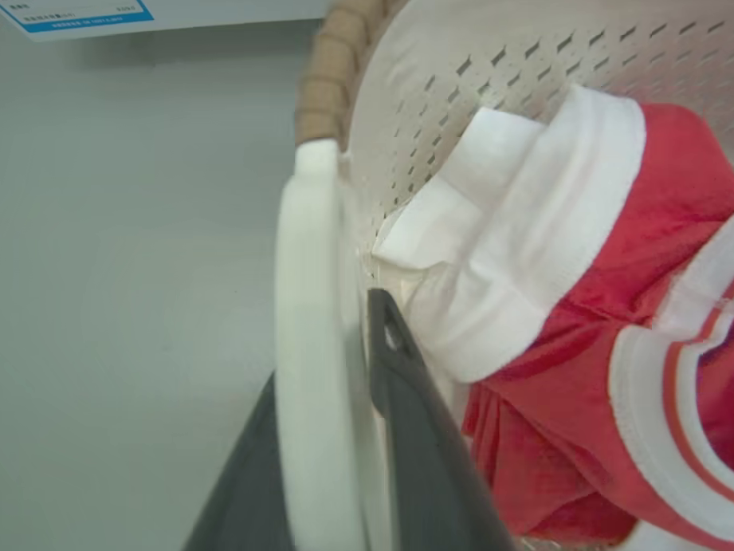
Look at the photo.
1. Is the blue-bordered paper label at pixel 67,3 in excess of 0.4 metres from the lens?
No
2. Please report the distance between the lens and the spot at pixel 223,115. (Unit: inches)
Around 11.6 inches
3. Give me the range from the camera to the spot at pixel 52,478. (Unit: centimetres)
Around 25.1 centimetres
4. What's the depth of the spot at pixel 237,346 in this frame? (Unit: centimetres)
Around 27.2 centimetres
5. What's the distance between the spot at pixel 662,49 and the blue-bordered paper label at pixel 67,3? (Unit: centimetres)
Around 29.7 centimetres
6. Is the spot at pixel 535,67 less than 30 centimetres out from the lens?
Yes
